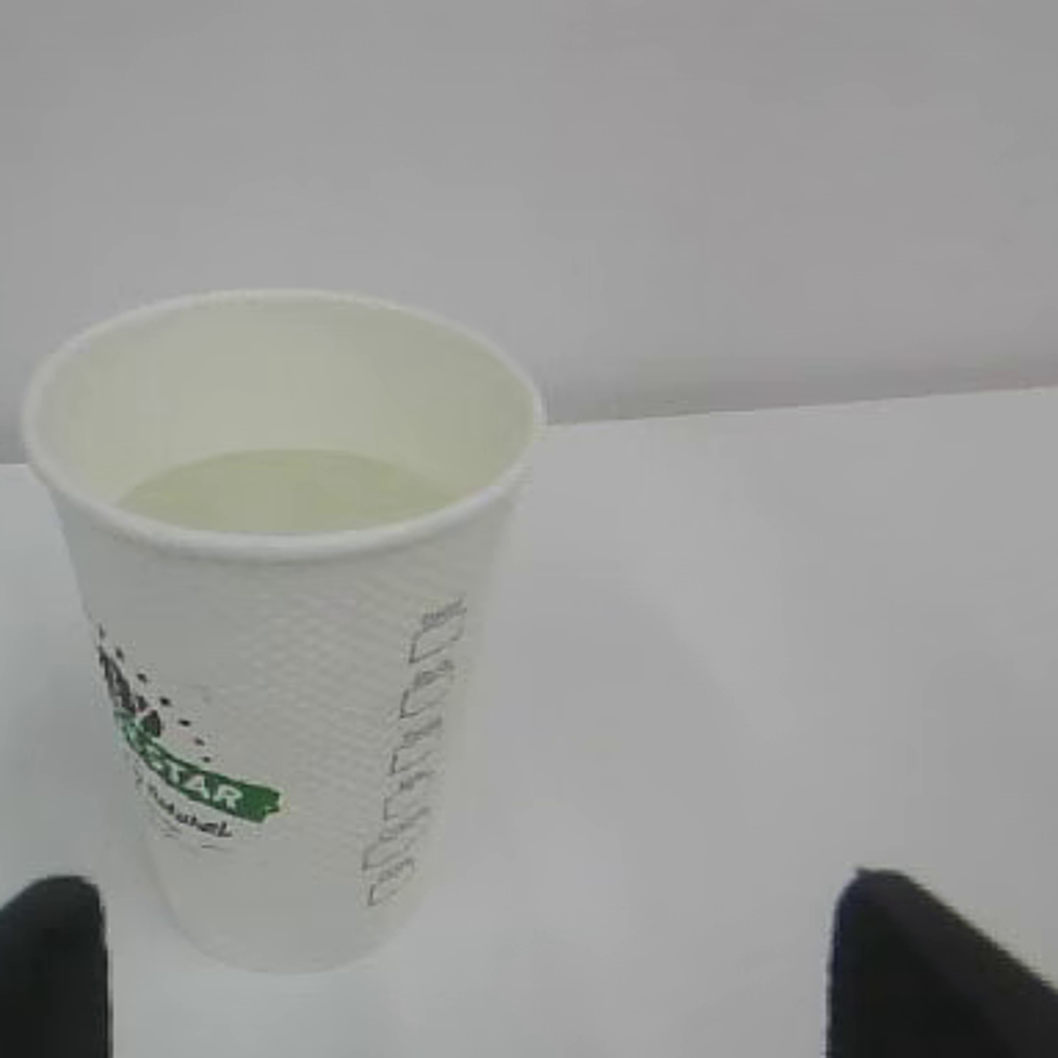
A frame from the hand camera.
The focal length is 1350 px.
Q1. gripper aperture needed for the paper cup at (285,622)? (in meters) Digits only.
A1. 0.068

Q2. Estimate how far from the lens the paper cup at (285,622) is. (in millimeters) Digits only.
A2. 206

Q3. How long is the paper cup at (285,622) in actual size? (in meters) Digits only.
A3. 0.122

